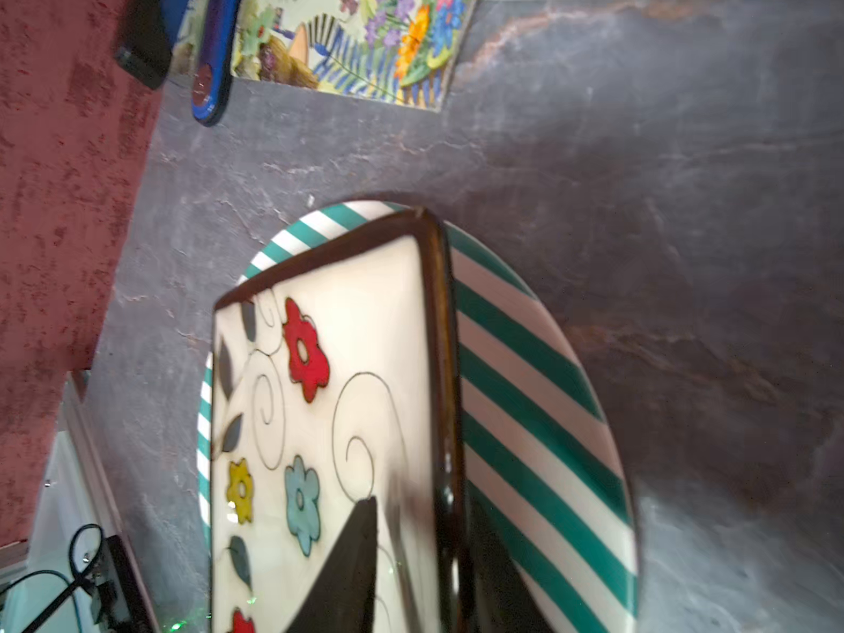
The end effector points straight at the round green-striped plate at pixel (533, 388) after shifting 4 centimeters right and 1 centimeter up.
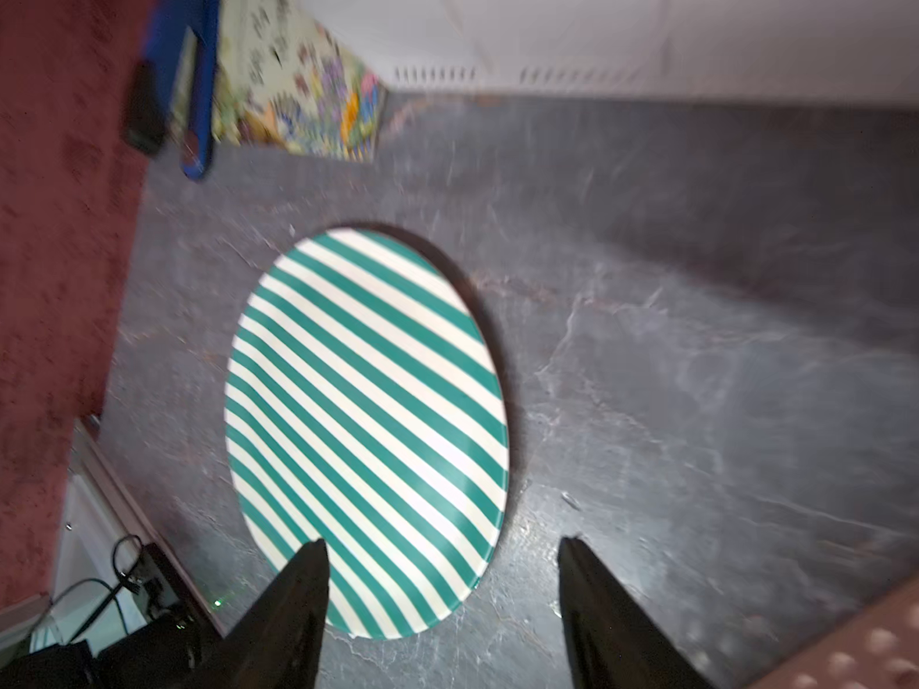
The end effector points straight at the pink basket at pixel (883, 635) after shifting 15 centimeters right and 6 centimeters down.
